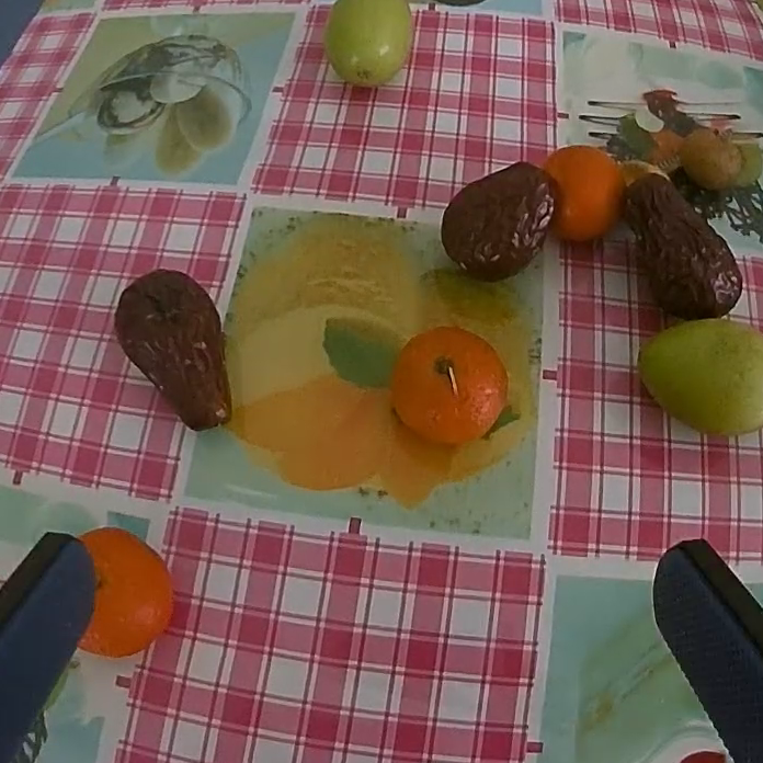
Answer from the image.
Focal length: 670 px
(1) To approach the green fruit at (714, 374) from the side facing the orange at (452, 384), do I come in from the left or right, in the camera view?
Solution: Left
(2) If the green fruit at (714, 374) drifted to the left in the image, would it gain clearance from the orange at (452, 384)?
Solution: No
